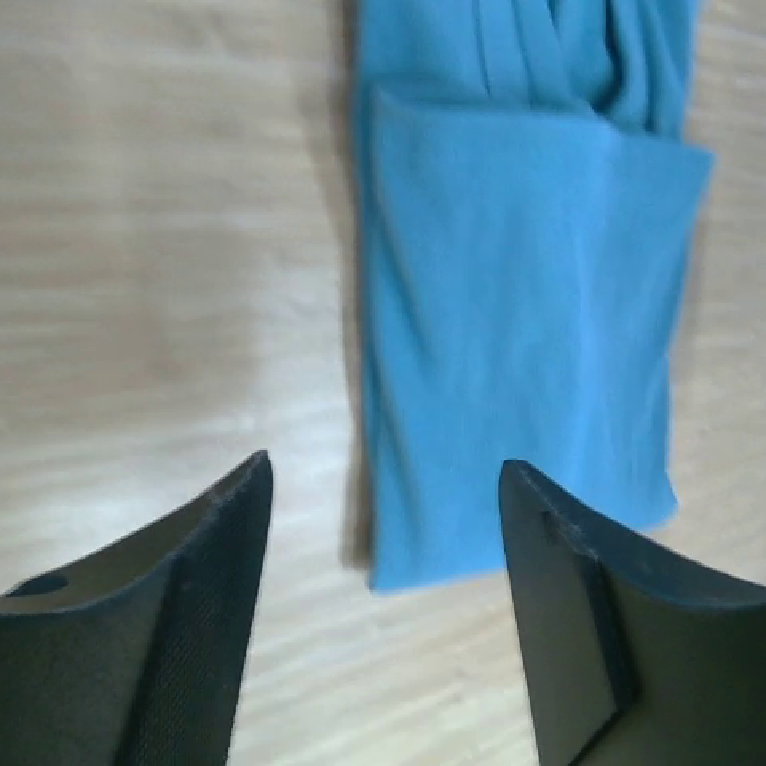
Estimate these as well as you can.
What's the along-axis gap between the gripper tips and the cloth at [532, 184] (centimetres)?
That'd be 9.4 centimetres.

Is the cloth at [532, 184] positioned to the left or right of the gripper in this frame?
Confirmed: right.

